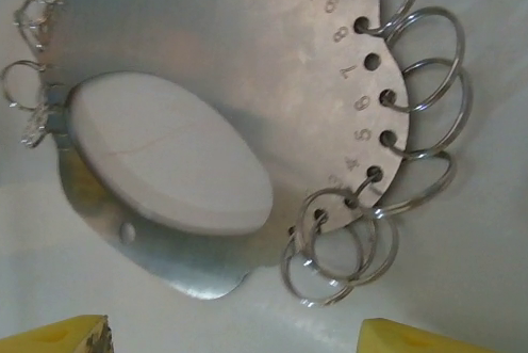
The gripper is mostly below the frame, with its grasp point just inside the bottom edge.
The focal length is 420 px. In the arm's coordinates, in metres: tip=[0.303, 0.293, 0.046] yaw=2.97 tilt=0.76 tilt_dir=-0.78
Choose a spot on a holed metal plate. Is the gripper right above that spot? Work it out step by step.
Holed metal plate: at (244, 29)
Where the gripper would land: (308, 297)
Error right in the picture ≈ -0.022 m
Error up in the picture ≈ 0.079 m
Picture right, in the arm's axes = (cos(yaw), sin(yaw)) = (cos(2.97), sin(2.97)) = (-0.985, 0.171)
Picture up, in the arm's axes = (-sin(yaw), cos(yaw)) = (-0.171, -0.985)
Move = error right * picture right + error up * picture up = -0.022 * (-0.985, 0.171) + 0.079 * (-0.171, -0.985) = (0.008, -0.082) m
New position = tip + move = (0.303, 0.293) + (0.008, -0.082) = (0.311, 0.211) m
Distance to move = sqrt(0.008^2 + (-0.082)^2) = 0.082 m
Lined up (within 0.02 m)? 0.082 >= 0.02, so no
